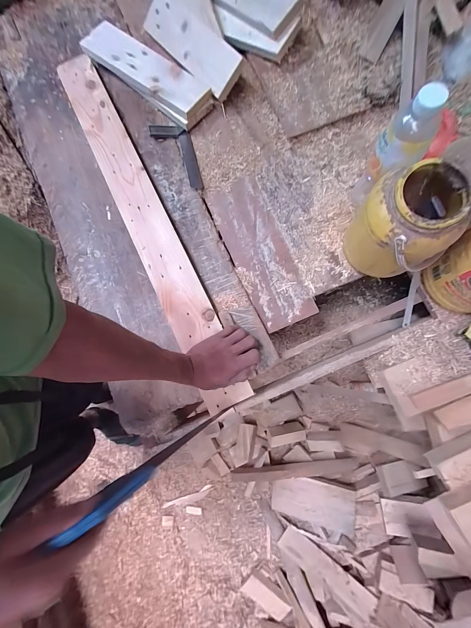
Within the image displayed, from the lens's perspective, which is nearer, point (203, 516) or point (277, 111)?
point (277, 111)

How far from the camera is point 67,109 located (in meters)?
0.631

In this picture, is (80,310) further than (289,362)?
No

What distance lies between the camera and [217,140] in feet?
2.218

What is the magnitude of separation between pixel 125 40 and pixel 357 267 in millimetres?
713

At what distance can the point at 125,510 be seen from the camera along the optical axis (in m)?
1.141

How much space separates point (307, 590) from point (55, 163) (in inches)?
57.11

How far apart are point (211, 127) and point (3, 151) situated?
2.444 feet

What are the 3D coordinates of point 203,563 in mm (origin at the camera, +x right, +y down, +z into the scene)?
(-125, 986, 1019)

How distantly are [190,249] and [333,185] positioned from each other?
14.95 inches

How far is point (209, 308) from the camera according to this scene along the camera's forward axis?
554 millimetres

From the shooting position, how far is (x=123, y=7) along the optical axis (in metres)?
0.626

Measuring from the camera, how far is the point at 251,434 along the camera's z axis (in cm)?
88.8

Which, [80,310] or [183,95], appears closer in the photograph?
[80,310]

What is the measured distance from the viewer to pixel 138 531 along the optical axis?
1117 mm

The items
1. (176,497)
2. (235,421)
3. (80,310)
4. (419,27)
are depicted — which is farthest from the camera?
(176,497)

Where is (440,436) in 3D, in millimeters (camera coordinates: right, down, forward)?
(448, 267, 555)

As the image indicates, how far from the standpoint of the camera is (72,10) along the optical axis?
2.030 feet

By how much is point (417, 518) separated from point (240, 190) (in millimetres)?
1046

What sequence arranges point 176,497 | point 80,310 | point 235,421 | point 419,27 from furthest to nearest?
point 176,497
point 235,421
point 419,27
point 80,310

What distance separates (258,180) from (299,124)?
6.40 inches

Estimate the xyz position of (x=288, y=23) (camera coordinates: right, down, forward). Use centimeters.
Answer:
(12.6, -69.1, 62.1)

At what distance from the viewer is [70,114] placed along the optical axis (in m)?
0.632
